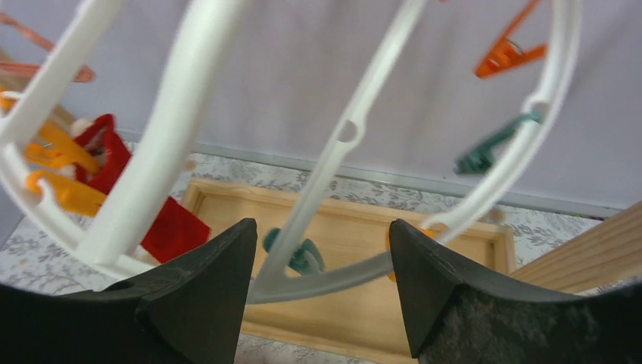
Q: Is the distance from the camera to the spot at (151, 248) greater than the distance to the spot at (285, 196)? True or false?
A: false
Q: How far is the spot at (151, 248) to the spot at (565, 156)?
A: 23.8in
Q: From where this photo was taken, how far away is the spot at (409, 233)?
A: 4.7in
